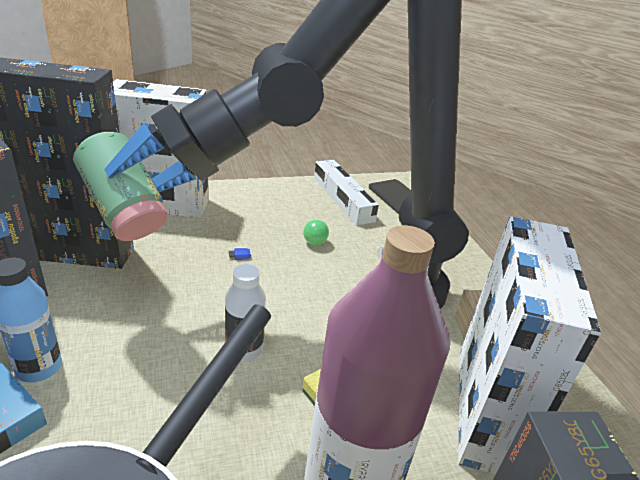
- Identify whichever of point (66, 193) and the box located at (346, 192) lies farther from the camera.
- That's the box located at (346, 192).
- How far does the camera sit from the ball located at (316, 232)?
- I'd estimate 82.5 cm.
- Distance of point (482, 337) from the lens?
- 56.2 cm or so.
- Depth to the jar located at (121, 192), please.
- Its depth is about 54.4 cm.
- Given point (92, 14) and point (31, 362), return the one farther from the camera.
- It would be point (92, 14).
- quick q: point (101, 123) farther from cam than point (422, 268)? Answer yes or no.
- Yes.
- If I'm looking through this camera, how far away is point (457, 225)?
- I'd estimate 66.3 cm.
